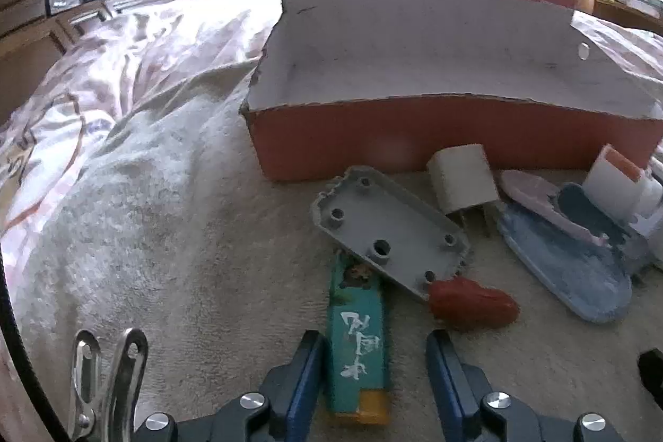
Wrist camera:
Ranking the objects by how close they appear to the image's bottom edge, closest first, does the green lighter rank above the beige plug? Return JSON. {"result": "yes"}
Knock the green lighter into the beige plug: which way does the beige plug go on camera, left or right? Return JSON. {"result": "right"}
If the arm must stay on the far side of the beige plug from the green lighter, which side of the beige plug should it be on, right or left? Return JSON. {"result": "right"}
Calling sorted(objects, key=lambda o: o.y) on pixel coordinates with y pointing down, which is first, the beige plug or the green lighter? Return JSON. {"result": "the beige plug"}
